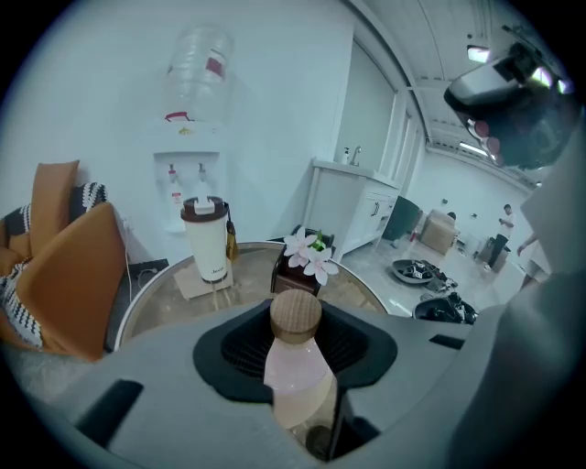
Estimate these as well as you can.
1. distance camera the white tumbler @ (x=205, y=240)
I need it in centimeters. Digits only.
23.7
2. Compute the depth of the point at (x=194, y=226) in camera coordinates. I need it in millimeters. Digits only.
214
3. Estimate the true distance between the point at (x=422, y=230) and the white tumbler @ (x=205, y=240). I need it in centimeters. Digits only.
359.6
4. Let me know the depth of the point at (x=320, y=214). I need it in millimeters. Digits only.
1140
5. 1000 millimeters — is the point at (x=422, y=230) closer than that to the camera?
No
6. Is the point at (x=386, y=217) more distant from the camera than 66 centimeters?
Yes
